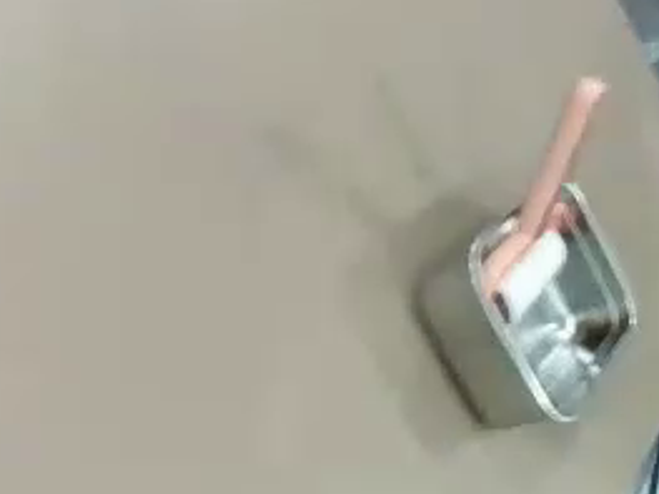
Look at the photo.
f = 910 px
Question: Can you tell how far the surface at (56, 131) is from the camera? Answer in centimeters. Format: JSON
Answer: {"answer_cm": 40.9}

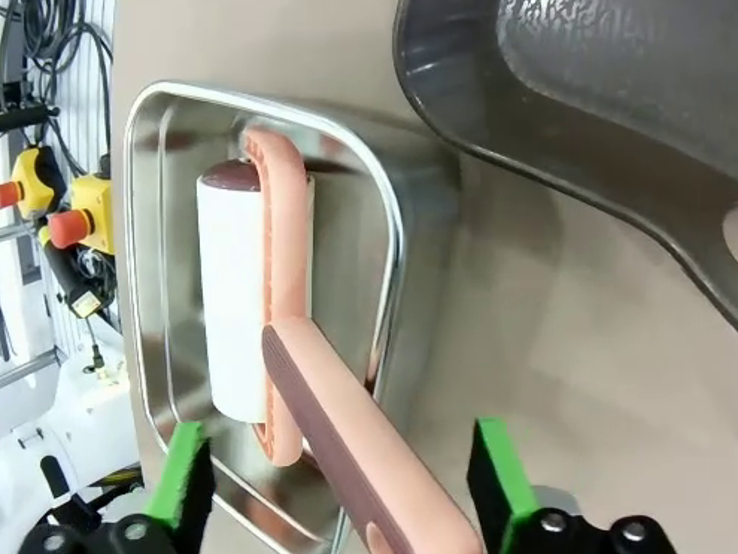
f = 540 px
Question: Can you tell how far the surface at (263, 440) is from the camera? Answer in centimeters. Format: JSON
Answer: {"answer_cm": 21.7}

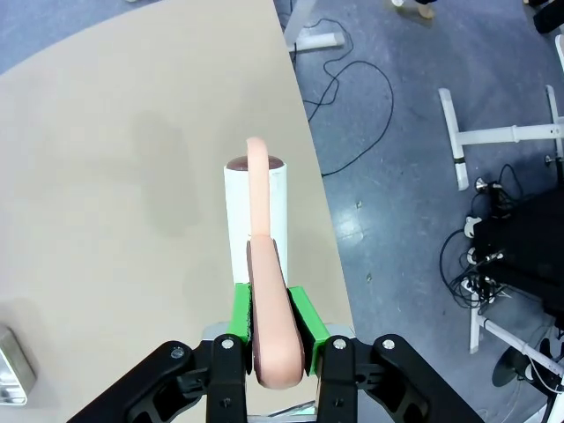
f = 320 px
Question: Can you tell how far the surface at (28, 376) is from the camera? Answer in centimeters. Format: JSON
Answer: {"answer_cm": 33.3}

